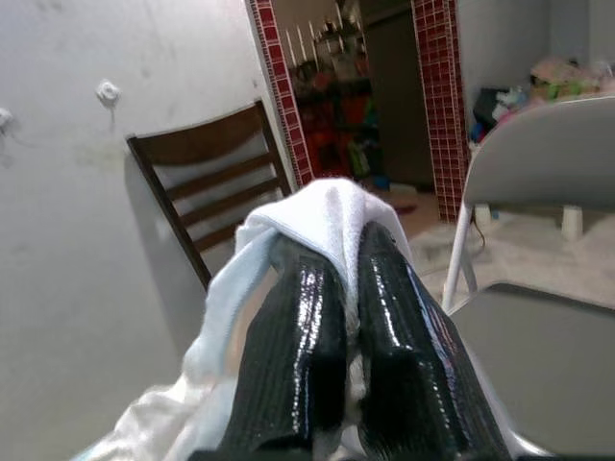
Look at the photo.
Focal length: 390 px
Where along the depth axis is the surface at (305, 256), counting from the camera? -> ~7.6 cm
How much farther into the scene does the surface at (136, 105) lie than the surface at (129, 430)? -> ~64.9 cm
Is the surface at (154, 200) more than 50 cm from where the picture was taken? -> yes
